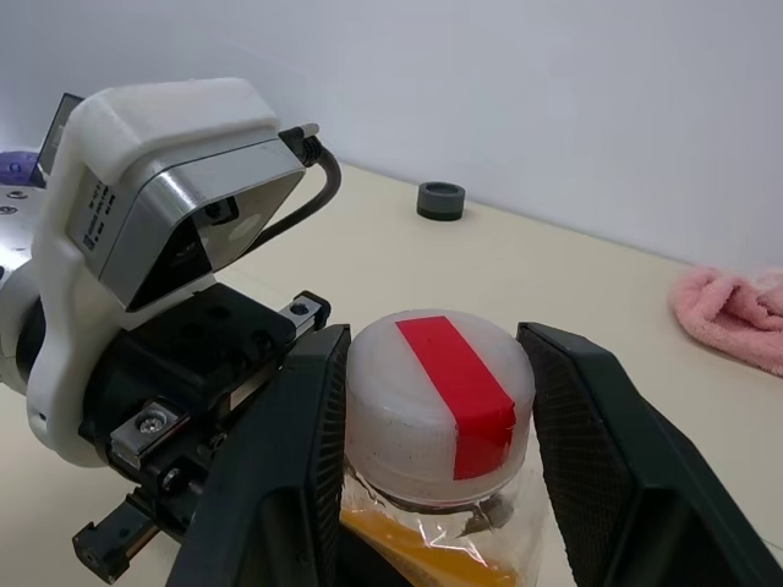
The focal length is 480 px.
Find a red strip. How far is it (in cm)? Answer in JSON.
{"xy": [471, 391], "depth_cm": 8.3}
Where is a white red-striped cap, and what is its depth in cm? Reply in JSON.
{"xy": [442, 388], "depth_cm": 8.4}
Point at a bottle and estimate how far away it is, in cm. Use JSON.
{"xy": [442, 494], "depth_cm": 8.7}
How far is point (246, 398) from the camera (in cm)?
13.7
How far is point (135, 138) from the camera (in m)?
0.09
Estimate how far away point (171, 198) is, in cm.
8.8
